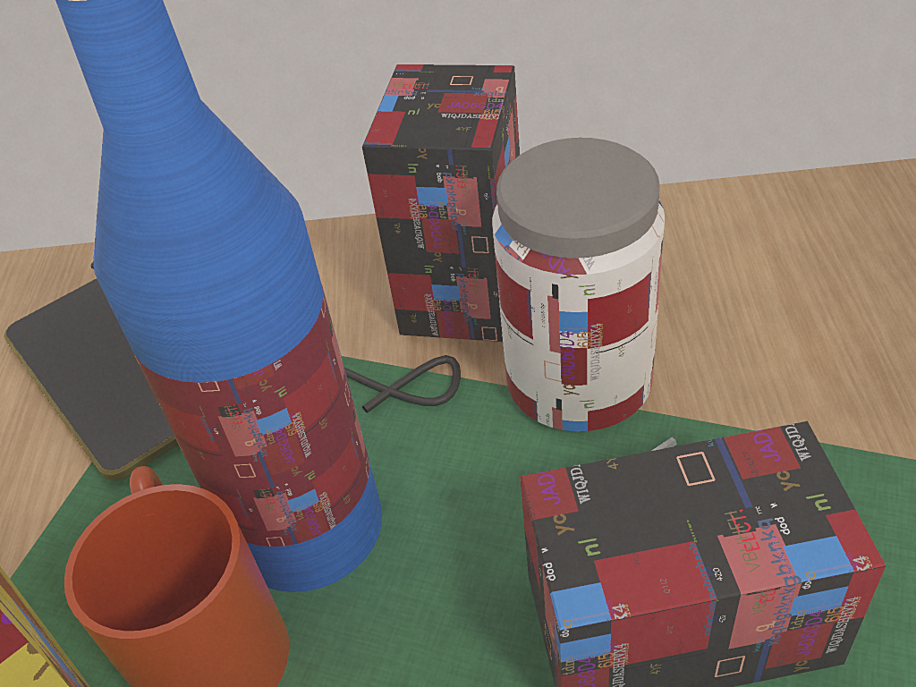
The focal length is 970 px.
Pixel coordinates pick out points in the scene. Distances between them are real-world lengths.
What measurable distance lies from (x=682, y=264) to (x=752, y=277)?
0.138 feet

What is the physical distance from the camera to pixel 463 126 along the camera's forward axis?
0.474 metres

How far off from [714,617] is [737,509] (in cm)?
4.2

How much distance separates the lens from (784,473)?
37.9cm

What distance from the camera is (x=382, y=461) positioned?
50.4cm

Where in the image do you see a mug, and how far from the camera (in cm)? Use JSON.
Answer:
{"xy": [166, 578], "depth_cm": 43.4}

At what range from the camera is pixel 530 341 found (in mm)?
462

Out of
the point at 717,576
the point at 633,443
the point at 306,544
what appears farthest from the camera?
the point at 633,443

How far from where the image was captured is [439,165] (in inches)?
18.57

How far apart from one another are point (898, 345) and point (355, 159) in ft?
4.790

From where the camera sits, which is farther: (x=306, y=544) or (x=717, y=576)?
(x=306, y=544)

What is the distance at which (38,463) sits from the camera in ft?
1.727

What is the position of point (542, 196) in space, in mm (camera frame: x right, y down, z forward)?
(37, -65, 427)

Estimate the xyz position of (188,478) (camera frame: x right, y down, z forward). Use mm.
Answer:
(-142, 71, 509)

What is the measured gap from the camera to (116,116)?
11.59 inches

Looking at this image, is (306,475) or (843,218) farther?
(843,218)

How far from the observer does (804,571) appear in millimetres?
349

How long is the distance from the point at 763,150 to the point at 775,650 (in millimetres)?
1524
